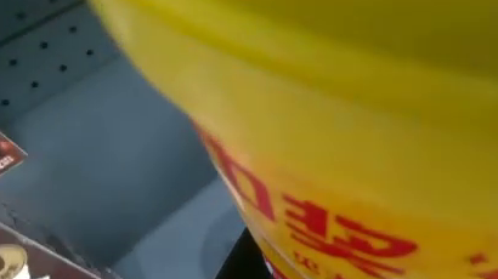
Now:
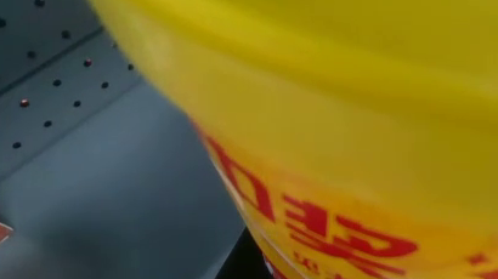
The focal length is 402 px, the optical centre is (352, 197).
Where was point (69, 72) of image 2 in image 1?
[55, 36]
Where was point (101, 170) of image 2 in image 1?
[83, 126]
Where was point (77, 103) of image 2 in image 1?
[62, 67]
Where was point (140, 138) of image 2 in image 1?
[121, 99]
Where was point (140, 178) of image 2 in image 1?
[119, 133]
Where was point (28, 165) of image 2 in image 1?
[16, 123]
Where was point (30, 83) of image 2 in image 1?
[19, 42]
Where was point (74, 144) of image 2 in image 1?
[60, 106]
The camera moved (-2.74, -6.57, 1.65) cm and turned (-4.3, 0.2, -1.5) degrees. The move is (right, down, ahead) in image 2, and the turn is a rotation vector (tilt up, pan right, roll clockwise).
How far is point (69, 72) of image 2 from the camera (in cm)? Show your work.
Same point in image 1: (55, 36)
Lens distortion: small
Corrected for the turn = (55, 36) rotated by (4.3, -0.2, 1.5) degrees = (47, -9)
Disparity in y = -9 − 72 = -81 px
Pixels from centre = -9 − 197 = -206 px
Depth = (focal length × move down − pixels from centre × move ahead) / disparity = (402 × (-6.57) − (-206) × 1.65) / (-81) = (-2641.14 − (-339.9)) / (-81) = -2301.24 / (-81) = 28.4 cm
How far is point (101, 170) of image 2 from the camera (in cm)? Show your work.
Same point in image 1: (83, 126)
Lens distortion: small
Corrected for the turn = (83, 126) rotated by (4.3, -0.2, 1.5) degrees = (79, 87)
Disparity in y = 87 − 170 = -83 px
Pixels from centre = 87 − 197 = -110 px
Depth = (focal length × move down − pixels from centre × move ahead) / disparity = (402 × (-6.57) − (-110) × 1.65) / (-83) = (-2641.14 − (-181.5)) / (-83) = -2459.64 / (-83) = 29.6 cm
